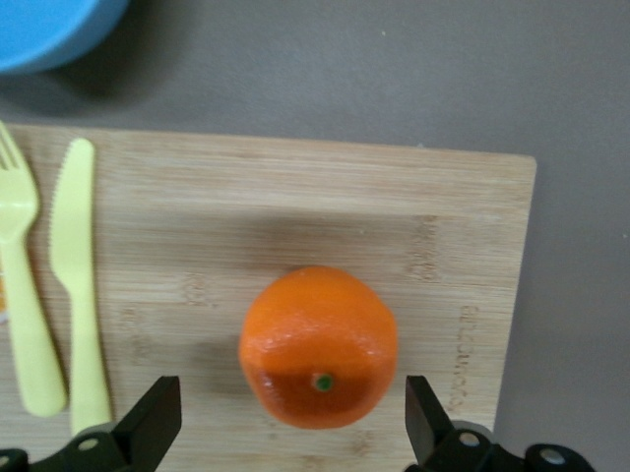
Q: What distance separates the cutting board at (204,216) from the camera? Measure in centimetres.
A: That's 19.9 centimetres.
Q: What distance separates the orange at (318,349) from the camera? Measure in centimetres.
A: That's 15.7 centimetres.
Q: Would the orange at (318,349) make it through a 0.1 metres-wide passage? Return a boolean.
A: true
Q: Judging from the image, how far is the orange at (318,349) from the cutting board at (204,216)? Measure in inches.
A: roughly 3.6 inches
